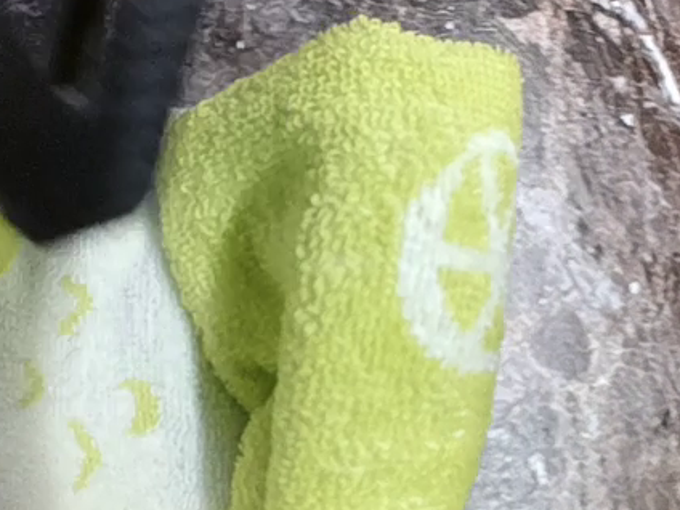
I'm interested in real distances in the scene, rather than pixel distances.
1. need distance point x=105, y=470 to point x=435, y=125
I get 76 mm.
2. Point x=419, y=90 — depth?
Estimated at 68 mm.
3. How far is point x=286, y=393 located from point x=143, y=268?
Just about 41 mm.
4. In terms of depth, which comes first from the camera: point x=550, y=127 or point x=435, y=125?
That would be point x=435, y=125.
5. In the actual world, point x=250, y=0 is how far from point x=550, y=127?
I get 81 mm.
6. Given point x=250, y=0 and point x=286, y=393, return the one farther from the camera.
It would be point x=250, y=0.
